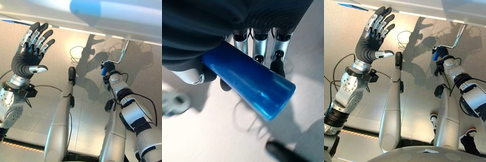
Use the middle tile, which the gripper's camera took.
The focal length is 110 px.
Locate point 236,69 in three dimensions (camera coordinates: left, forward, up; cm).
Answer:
(0.5, 8.1, 0.9)

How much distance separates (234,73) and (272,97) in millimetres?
34

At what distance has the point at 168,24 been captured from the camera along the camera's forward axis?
43mm

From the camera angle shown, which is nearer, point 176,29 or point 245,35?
point 176,29

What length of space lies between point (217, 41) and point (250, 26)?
0.027 metres

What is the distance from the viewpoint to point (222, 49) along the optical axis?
89 millimetres

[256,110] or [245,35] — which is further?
[245,35]

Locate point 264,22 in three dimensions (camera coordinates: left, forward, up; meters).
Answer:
(-0.015, 0.074, 0.040)

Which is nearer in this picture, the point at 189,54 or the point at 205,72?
the point at 189,54

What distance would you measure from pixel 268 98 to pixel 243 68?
0.029 metres

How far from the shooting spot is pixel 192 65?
0.091 meters

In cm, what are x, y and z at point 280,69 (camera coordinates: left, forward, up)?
(-4.7, 13.2, 1.4)

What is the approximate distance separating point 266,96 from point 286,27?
64mm

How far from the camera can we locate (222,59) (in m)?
0.087

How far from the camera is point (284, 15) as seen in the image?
7.1cm

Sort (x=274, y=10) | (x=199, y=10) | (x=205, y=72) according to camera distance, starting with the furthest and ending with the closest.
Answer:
1. (x=205, y=72)
2. (x=274, y=10)
3. (x=199, y=10)

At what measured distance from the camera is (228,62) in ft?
0.280

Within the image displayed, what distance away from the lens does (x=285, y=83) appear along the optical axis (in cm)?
7.4

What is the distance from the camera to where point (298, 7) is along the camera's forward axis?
6.6cm

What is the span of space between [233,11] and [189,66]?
0.192 feet

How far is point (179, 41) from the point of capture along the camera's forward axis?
0.161 ft

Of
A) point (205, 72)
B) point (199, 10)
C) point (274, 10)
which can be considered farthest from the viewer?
point (205, 72)
